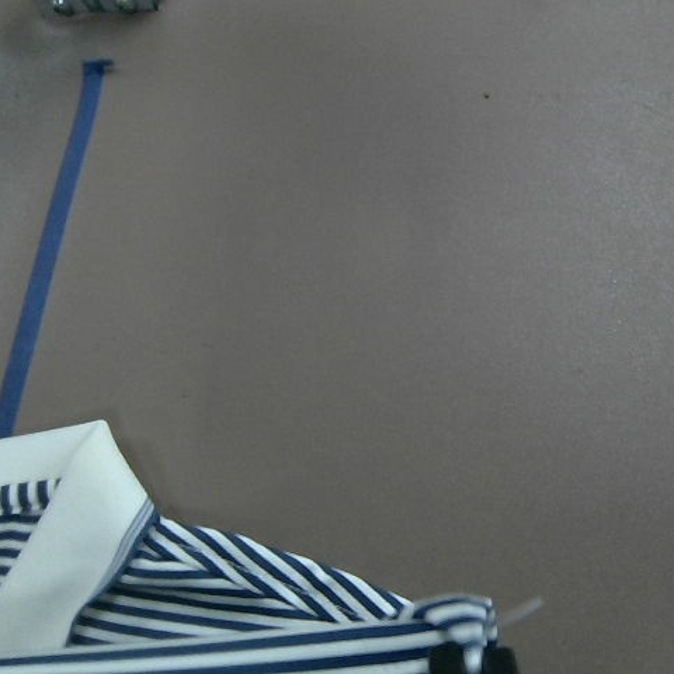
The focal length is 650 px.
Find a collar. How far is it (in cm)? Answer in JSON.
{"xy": [97, 513], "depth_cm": 23.5}
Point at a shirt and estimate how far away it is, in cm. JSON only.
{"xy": [84, 582], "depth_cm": 22.9}
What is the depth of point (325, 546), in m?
0.229
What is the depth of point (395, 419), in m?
0.241
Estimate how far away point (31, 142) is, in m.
0.300
